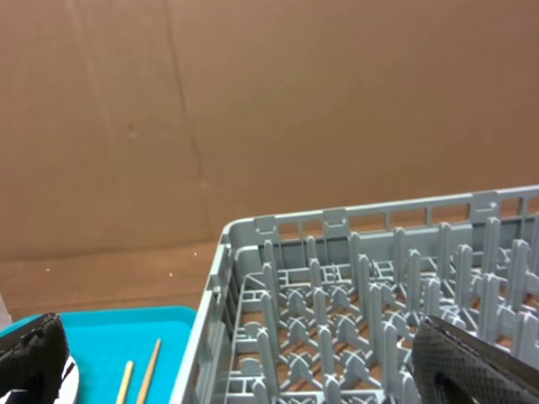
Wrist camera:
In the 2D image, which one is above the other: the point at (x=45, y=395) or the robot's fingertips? the robot's fingertips
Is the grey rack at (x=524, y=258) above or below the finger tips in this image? above
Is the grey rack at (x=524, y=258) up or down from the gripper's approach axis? down
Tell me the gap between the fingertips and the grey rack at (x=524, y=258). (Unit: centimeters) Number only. 39.6
